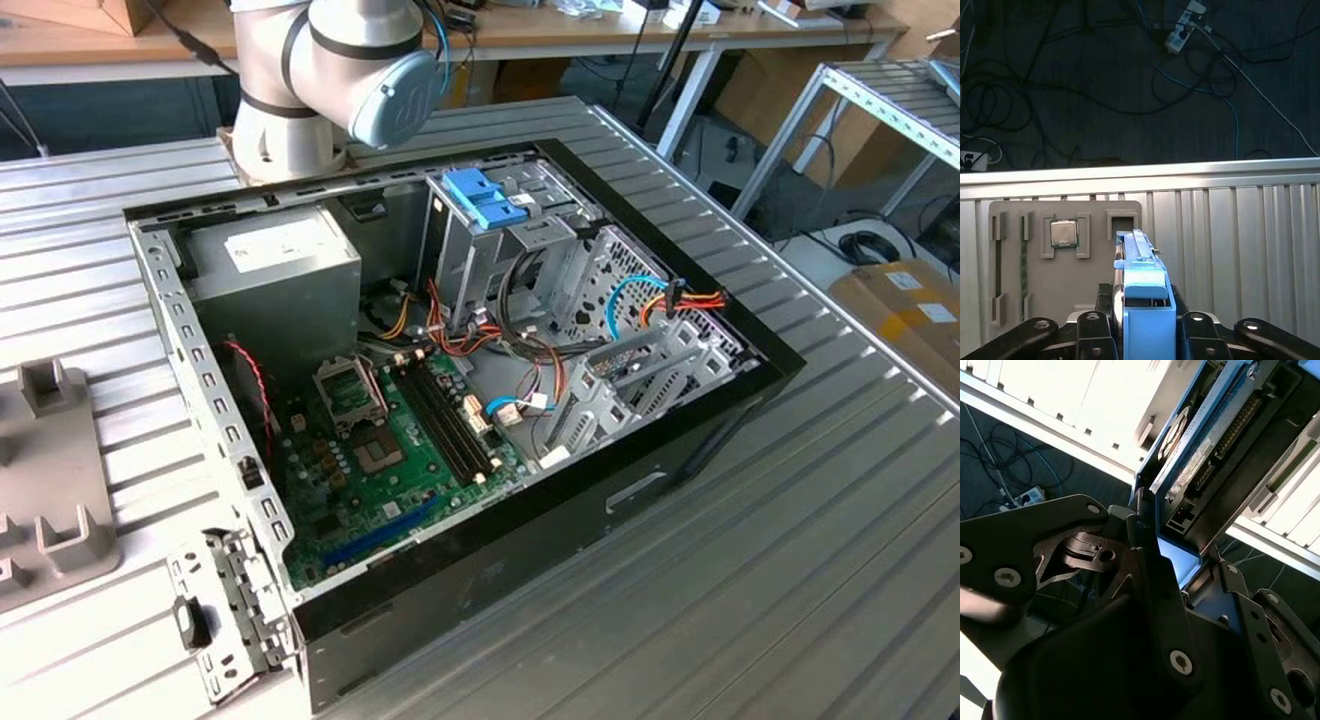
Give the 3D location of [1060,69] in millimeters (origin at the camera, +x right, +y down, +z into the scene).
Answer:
(-337, -467, 1233)

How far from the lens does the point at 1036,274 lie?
38.9 centimetres

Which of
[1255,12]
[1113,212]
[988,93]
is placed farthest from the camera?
[1255,12]

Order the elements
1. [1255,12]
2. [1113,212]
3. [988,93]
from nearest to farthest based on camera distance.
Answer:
[1113,212] < [988,93] < [1255,12]

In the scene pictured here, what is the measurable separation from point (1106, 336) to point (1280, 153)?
1384 millimetres

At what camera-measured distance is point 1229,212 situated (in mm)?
429

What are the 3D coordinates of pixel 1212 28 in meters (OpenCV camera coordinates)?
(0.311, -0.651, 1.303)

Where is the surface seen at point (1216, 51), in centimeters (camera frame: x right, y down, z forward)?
(32.6, -55.4, 130.4)

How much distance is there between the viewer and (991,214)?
36.5 centimetres

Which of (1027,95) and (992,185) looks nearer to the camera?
(992,185)

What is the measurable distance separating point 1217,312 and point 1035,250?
0.872 ft

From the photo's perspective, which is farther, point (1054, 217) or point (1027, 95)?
point (1027, 95)

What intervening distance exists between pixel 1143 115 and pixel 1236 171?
88.1 centimetres

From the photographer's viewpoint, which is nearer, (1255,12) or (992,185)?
(992,185)

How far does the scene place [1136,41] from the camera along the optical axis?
1.269m

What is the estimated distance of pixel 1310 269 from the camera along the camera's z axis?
437 mm

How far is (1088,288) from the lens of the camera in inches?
15.58

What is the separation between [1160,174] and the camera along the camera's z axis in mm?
422

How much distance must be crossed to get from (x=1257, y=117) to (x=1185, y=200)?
1.041m

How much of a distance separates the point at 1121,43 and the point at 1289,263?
3.682 feet

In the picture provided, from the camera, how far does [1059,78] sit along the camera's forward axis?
1232 mm

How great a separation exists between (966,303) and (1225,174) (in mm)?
401

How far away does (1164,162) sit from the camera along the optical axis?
1269 millimetres
